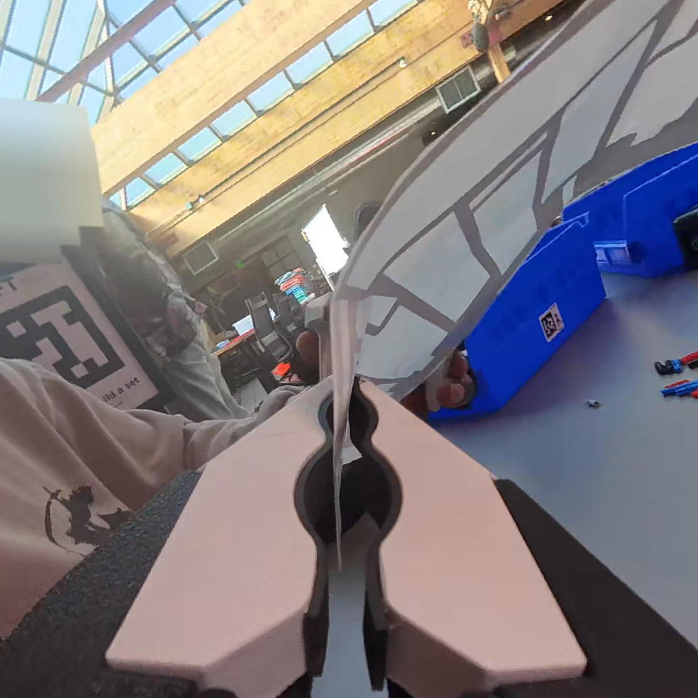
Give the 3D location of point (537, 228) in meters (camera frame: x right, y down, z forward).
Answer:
(0.052, -0.031, 0.146)

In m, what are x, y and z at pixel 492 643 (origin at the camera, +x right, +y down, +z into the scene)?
(0.019, 0.039, 0.061)

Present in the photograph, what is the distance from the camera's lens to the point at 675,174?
22.90 inches

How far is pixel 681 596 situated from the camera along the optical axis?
0.652 feet

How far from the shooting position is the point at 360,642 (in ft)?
0.882

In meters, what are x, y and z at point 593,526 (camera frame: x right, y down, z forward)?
(0.135, 0.100, 0.265)

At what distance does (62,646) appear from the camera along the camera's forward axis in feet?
0.198

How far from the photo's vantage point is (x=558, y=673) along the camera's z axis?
0.057 metres

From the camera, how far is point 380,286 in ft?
0.420

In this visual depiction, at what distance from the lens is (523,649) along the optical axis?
6.0cm

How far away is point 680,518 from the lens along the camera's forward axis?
24.1cm

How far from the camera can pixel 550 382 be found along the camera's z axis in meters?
0.482
